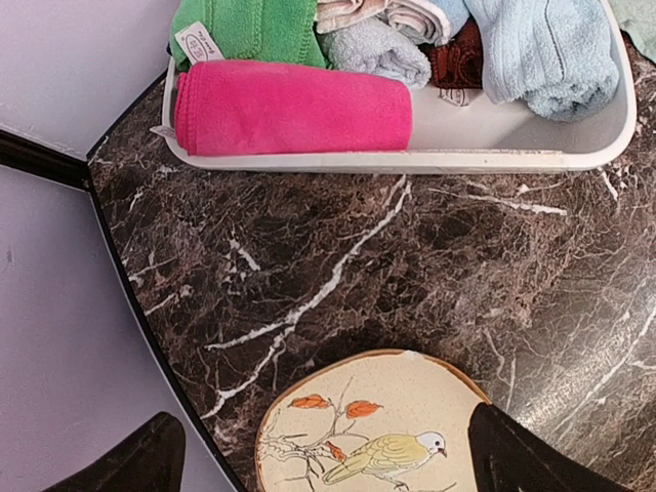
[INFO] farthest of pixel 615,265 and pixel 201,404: pixel 201,404
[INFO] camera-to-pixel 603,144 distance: 0.164 meters
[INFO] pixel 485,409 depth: 0.085 meters
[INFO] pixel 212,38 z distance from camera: 0.206 meters
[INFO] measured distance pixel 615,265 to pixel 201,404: 0.384 meters
